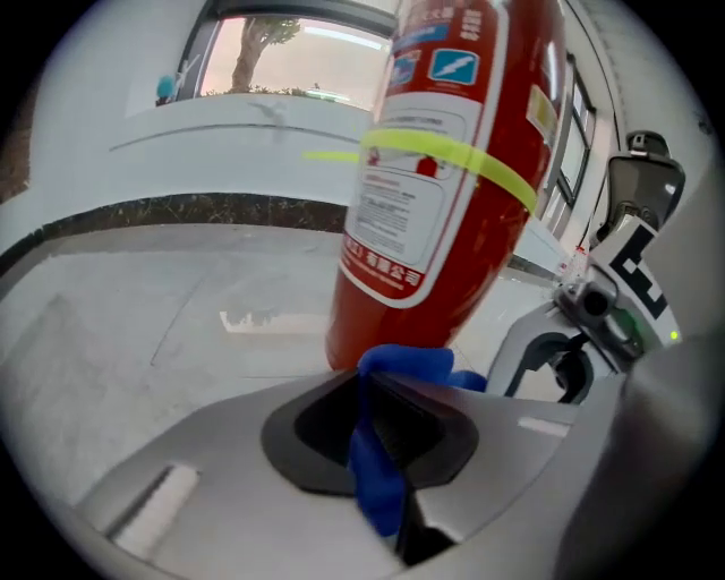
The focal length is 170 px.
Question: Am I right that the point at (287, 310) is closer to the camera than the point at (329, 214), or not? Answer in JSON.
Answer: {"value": true}

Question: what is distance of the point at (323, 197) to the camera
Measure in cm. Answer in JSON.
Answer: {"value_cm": 47.9}

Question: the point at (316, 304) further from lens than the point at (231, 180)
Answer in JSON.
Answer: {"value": false}

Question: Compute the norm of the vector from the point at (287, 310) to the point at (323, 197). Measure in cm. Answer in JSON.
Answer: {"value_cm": 39.9}

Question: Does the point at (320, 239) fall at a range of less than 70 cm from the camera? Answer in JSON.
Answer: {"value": true}

